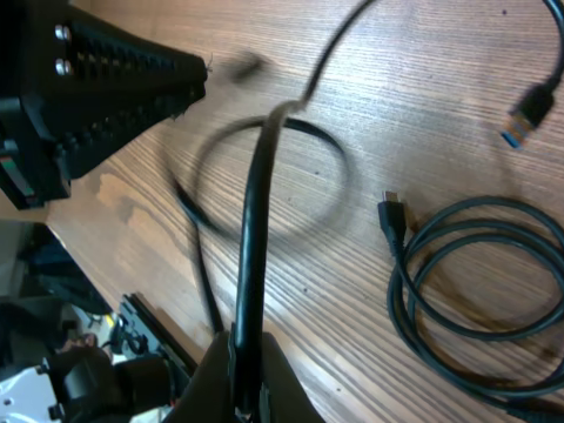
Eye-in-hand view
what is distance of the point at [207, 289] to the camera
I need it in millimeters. ~457 mm.
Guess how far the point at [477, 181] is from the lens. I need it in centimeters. ~28.7 cm.
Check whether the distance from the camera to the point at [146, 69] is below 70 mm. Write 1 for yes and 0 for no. 0
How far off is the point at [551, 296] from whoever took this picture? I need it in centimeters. ~25.7 cm.
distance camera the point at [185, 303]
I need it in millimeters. ~484 mm.
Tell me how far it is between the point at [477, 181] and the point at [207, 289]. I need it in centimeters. ~31.0 cm.
